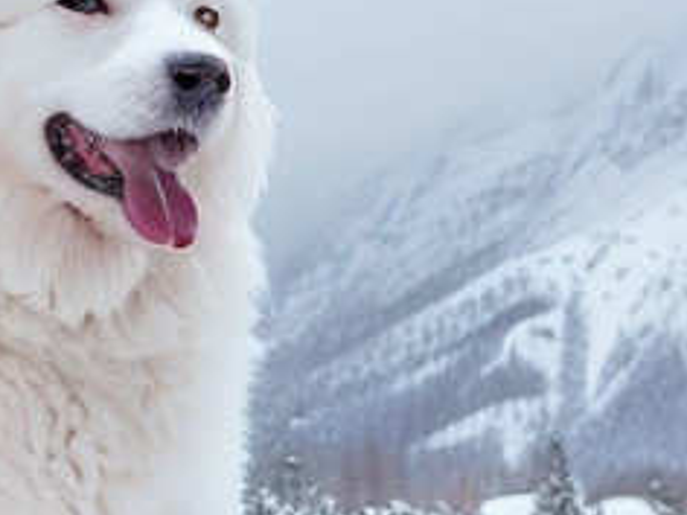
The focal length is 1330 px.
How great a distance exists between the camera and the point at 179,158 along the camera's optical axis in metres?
2.55

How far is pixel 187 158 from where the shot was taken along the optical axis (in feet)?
8.43

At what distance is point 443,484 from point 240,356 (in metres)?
32.7

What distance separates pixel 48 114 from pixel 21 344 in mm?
447

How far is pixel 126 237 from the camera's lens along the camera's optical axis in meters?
2.58

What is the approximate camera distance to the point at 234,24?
9.36 ft

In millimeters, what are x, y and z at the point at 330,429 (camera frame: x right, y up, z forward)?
(-312, -3354, 26542)

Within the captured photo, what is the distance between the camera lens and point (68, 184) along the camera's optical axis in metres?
2.52

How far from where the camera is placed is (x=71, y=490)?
2.43 meters

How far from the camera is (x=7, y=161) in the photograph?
8.32 ft

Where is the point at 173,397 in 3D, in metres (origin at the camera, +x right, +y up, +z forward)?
(-0.34, -0.27, 2.62)

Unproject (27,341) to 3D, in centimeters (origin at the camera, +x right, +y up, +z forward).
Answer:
(-61, -16, 253)

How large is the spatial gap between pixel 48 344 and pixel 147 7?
0.70 m

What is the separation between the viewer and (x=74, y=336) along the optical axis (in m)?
2.59

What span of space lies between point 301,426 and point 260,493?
1.27m

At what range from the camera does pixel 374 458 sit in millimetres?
35796
